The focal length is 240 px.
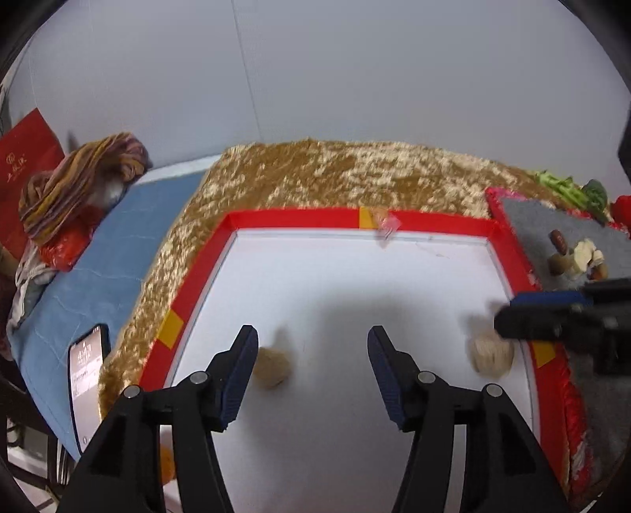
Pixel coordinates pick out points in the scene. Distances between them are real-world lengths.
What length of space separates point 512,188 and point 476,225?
16.2cm

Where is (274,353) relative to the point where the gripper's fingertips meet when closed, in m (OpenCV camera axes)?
(-0.024, 0.023, 0.020)

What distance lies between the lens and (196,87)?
30.3cm

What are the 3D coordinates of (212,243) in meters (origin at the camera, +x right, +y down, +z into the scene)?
(-0.089, -0.019, 0.207)

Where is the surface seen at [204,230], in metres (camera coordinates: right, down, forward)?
(-0.118, -0.038, 0.250)

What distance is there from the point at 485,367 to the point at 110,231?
1.694ft

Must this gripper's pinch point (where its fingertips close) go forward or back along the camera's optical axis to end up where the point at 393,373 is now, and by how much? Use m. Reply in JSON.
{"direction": "back", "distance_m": 0.053}

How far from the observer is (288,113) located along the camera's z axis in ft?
1.098

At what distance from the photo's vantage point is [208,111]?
0.340 metres

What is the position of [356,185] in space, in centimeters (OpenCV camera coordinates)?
(5.3, -9.2, 26.7)

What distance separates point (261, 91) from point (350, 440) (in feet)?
1.435

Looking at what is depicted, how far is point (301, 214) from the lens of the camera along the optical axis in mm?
219

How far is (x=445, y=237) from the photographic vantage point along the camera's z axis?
0.202 metres

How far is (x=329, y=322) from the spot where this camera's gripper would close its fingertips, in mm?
39

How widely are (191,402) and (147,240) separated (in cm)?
28.5

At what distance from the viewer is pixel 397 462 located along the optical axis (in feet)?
0.321

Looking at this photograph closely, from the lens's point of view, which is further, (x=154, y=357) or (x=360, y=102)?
(x=360, y=102)

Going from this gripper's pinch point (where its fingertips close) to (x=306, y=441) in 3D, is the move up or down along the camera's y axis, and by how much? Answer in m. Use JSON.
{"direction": "down", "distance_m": 0.067}

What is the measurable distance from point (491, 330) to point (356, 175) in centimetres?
22.5

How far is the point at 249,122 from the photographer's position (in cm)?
35.4

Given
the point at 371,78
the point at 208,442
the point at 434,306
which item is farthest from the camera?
the point at 371,78

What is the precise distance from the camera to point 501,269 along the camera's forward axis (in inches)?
6.63

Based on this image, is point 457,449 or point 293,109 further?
point 293,109

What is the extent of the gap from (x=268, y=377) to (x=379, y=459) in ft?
0.278

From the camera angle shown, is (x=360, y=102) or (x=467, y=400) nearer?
(x=467, y=400)

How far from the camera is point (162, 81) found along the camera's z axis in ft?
0.939

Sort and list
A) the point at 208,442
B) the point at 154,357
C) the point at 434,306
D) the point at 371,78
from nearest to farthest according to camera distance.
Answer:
1. the point at 208,442
2. the point at 154,357
3. the point at 434,306
4. the point at 371,78
